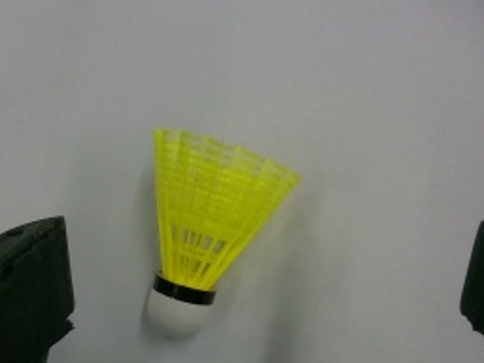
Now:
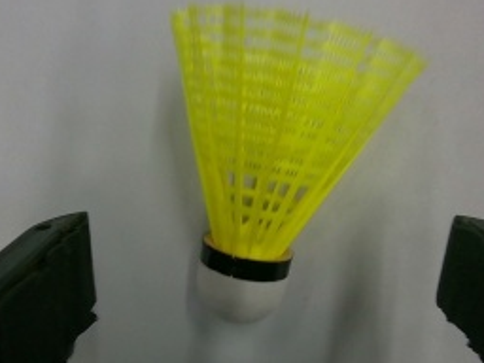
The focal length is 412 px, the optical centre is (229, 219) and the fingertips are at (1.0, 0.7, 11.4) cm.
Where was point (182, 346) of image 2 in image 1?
[133, 359]
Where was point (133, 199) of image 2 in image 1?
[110, 244]
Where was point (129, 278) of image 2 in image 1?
[99, 303]
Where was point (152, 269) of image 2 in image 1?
[117, 297]
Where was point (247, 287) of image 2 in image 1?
[184, 307]
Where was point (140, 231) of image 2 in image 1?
[112, 268]
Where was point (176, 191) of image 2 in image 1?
[143, 242]
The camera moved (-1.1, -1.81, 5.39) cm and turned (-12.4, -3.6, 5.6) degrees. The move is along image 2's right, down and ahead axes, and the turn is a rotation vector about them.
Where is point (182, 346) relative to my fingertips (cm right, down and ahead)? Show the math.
Same point in image 1: (133, 359)
Lens distortion: small
Corrected for the turn = (133, 359) rotated by (12.4, 3.6, -5.6) degrees = (173, 271)
Parallax in y = 271 - 346 = -75 px
Pixels from centre = 271 - 219 = 52 px
Depth = (focal length * move down - pixels from centre * move ahead) / parallax = (412 * (-1.81) - 52 * 5.39) / (-75) = (-745.72 - 280.28) / (-75) = -1026 / (-75) = 13.7 cm
Right of the camera = (x - centre x) * depth / focal length = (182 - 229) * 13.7 / 412 = -1.6 cm
Down from the camera = (y - centre y) * depth / focal length = (346 - 219) * 13.7 / 412 = 4.2 cm
From the fingertips = (right, down, depth) - fingertips = (-1.6, 4.2, 13.7) - (1.0, 0.7, 11.4) = (-2.6, 3.5, 2.3) cm
Would the fingertips close on that exact spot? no
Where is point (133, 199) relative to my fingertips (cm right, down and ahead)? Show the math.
Same point in image 1: (110, 244)
Lens distortion: small
Corrected for the turn = (110, 244) rotated by (12.4, 3.6, -5.6) degrees = (135, 165)
Parallax in y = 165 - 199 = -34 px
Pixels from centre = 165 - 219 = -54 px
Depth = (focal length * move down - pixels from centre * move ahead) / parallax = (412 * (-1.81) - (-54) * 5.39) / (-34) = (-745.72 - (-291.06)) / (-34) = -454.66 / (-34) = 13.4 cm
Right of the camera = (x - centre x) * depth / focal length = (133 - 229) * 13.4 / 412 = -3.1 cm
Down from the camera = (y - centre y) * depth / focal length = (199 - 219) * 13.4 / 412 = -0.7 cm
From the fingertips = (right, down, depth) - fingertips = (-3.1, -0.7, 13.4) - (1.0, 0.7, 11.4) = (-4.1, -1.4, 2.0) cm
Would the fingertips close on that exact spot? no
